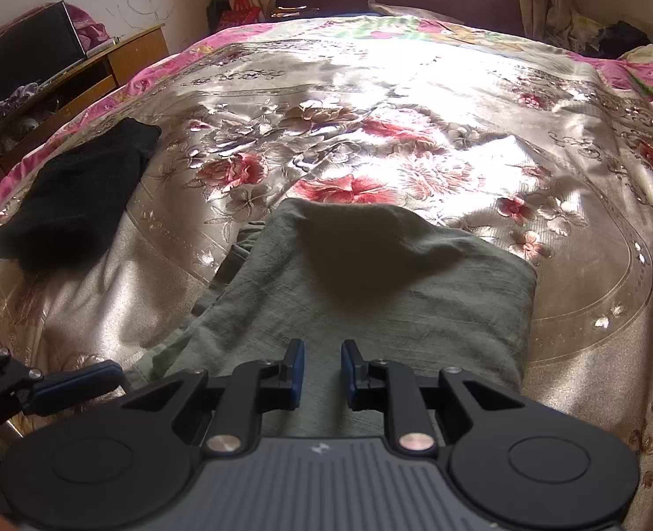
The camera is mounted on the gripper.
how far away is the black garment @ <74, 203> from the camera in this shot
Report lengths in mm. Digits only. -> 285
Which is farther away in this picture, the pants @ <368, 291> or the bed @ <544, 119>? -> bed
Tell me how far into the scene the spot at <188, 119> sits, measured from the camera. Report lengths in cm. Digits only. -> 43.0
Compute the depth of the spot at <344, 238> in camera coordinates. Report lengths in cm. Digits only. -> 20.5
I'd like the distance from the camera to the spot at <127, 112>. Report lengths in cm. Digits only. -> 61.7
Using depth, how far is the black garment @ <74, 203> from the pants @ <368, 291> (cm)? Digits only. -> 33.6
